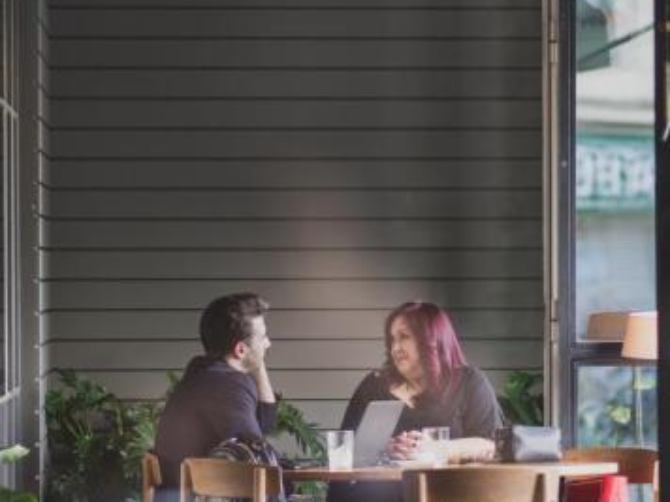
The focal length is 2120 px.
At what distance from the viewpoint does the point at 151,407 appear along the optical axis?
10.5m

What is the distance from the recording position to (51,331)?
10638 millimetres

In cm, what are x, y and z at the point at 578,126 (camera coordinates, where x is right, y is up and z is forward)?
(111, 57, 965)

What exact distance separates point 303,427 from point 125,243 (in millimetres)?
1330

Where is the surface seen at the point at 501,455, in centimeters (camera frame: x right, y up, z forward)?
(65, -80, 822)

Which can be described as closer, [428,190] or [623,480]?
[623,480]

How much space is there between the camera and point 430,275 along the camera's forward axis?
35.2 feet

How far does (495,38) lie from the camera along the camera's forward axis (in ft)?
35.1

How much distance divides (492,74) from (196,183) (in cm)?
159

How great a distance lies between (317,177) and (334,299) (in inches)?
24.5

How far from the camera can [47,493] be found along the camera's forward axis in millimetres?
10020

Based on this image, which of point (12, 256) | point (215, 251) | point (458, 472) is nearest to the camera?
point (458, 472)

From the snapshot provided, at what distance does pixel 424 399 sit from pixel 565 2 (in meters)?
2.05

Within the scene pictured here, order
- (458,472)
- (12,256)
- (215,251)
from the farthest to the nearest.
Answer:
(215,251) > (12,256) > (458,472)

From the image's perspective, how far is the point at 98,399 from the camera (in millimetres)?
10265

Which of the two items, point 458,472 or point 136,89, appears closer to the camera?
point 458,472

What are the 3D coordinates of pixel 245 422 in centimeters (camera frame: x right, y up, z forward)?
(-34, -66, 825)

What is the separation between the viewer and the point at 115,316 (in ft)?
35.1

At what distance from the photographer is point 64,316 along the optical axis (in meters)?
10.7

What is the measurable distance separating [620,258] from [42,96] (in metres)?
2.87

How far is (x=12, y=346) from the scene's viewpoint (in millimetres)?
9321

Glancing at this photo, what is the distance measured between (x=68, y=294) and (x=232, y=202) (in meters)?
0.93
